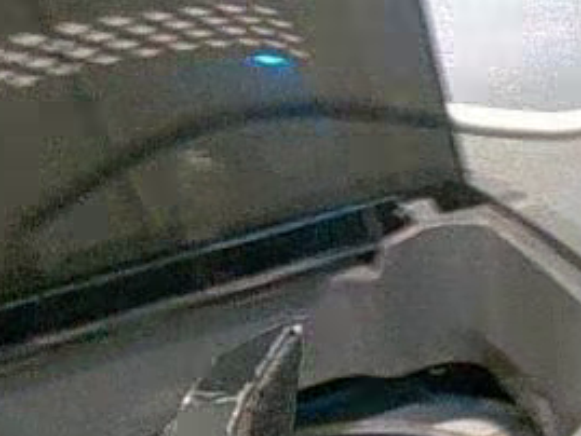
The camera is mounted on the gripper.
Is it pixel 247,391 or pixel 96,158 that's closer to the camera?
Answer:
Pixel 247,391.
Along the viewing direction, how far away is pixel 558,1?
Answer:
741 millimeters.
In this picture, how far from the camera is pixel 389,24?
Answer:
539 millimeters.
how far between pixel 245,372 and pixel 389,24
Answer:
467 millimeters.
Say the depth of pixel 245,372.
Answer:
96 millimeters.
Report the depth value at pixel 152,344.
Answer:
537 millimeters.
